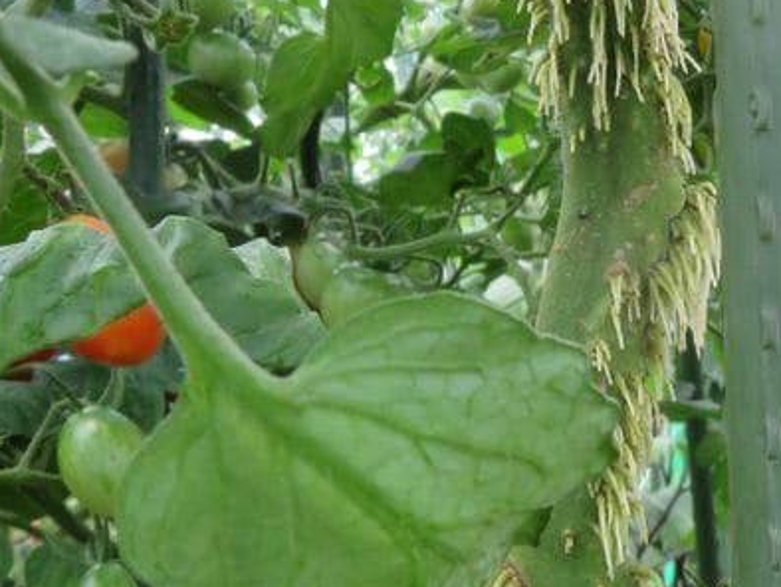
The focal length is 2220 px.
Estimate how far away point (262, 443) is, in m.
0.319
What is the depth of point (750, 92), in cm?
34.7
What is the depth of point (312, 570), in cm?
32.4
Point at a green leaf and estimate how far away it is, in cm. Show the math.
Pixel: (361, 484)
Edges: (153, 586), (589, 371)
Size in pixels = √((589 - 153)² + (586 - 371)²) = 486 px
Physical size ≈ 6.9 cm
Depth = focal length × physical size / size in pixels = 2220 × 6.9 / 486 = 31.5 cm
